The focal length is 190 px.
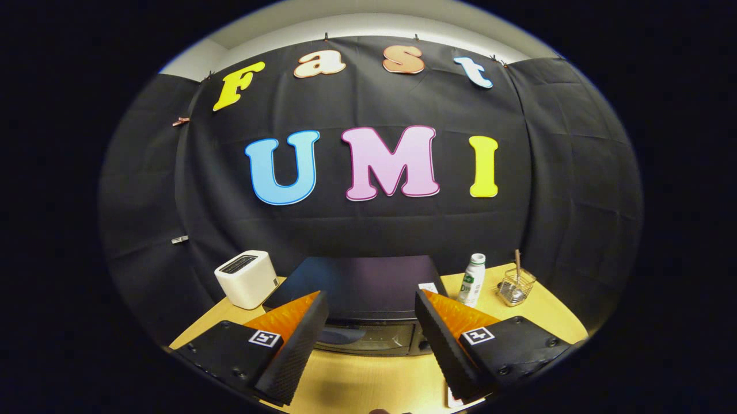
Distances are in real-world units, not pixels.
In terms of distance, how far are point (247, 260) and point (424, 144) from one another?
2.680ft

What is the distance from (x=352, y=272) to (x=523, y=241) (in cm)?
99.4

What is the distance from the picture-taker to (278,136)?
25.09 inches

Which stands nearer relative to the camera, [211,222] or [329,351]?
[329,351]

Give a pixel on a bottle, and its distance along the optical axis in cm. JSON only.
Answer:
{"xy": [473, 279], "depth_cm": 40.4}

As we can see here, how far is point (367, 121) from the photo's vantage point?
65.2 cm

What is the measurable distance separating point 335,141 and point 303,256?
548 mm

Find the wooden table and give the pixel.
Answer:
[369, 382]

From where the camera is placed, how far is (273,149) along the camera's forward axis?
64.7 centimetres

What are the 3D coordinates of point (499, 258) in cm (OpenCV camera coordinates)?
(67.0, 26.7, 81.6)

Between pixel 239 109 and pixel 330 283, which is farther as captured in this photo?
pixel 239 109

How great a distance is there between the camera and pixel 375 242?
747mm

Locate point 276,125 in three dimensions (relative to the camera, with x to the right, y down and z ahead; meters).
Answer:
(-0.404, -0.424, 0.625)

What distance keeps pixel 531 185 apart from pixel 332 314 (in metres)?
1.123

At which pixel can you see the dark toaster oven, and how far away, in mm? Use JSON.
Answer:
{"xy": [360, 288], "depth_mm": 328}

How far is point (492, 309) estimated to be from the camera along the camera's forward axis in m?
0.397

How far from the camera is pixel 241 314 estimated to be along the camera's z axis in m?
0.396

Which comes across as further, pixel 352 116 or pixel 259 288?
pixel 352 116

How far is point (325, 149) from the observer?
0.664 m

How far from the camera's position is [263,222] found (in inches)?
27.73
